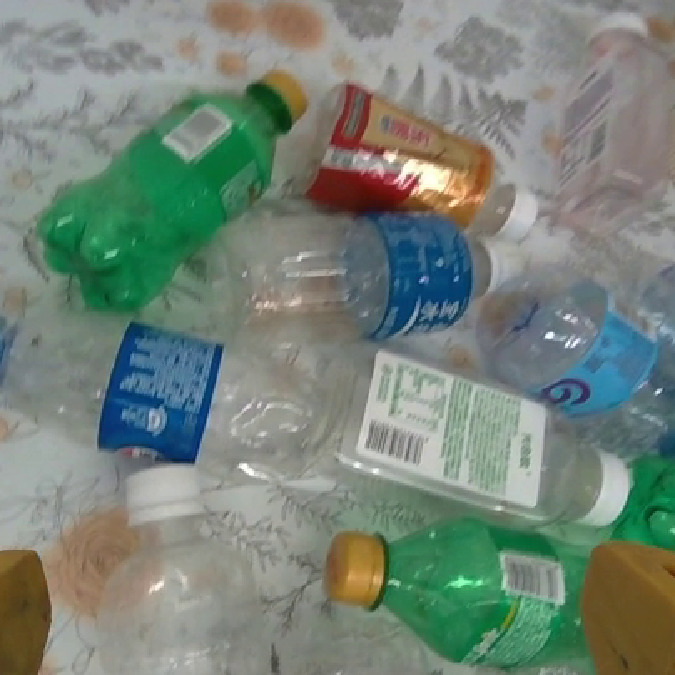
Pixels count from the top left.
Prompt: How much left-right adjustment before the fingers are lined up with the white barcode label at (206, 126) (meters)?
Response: 0.05 m to the left, more or less.

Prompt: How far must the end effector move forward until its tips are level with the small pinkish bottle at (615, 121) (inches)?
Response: The small pinkish bottle at (615, 121) is 13 in ahead.

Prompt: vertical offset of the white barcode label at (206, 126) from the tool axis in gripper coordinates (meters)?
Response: For the arm to point straight at the white barcode label at (206, 126), its up/down shift in the gripper's own frame is 0.03 m up.

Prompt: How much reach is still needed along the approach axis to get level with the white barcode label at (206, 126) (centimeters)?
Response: The white barcode label at (206, 126): 25 cm.

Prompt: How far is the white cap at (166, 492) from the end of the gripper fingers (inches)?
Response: It measures 7 in.

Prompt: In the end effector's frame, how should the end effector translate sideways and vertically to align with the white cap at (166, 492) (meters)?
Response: To line the gripper up with the white cap at (166, 492) in its own frame, it should move 0.06 m to the left and 0.10 m down.

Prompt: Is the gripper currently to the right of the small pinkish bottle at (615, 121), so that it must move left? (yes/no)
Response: no

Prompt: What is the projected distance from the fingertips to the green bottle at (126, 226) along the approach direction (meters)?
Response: 0.21 m in the pointing direction.

